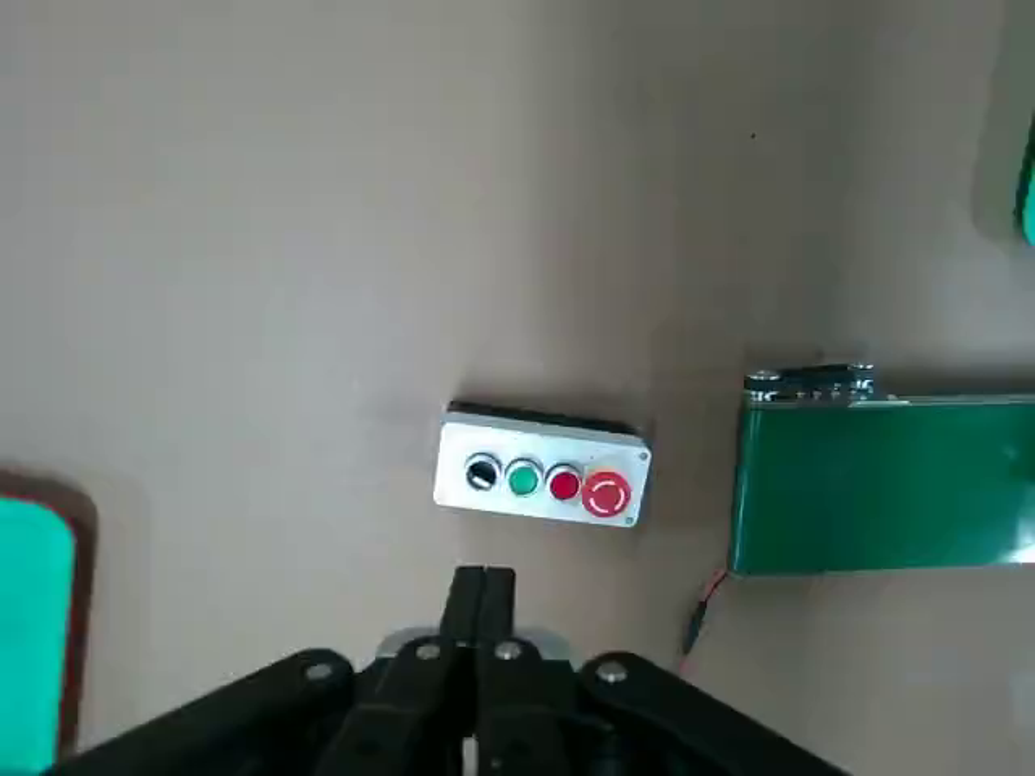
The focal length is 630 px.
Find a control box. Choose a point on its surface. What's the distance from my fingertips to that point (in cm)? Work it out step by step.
Where the fingertips would meet: pixel (487, 600), depth ≈ 15.6 cm
Control box: pixel (511, 461), depth ≈ 50.4 cm
Forward = object depth - fingertip depth = 50.4 - 15.6 = 34.8 cm
Right of the fingertips ≈ 0.2 cm
Down from the fingertips ≈ 0.1 cm
Total distance = sqrt(forward^2 + right^2 + down^2) = sqrt(34.8^2 + 0.2^2 + 0.1^2) = 34.8 cm
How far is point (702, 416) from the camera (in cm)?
57.6
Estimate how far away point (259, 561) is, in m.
0.588
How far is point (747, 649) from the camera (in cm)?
64.4
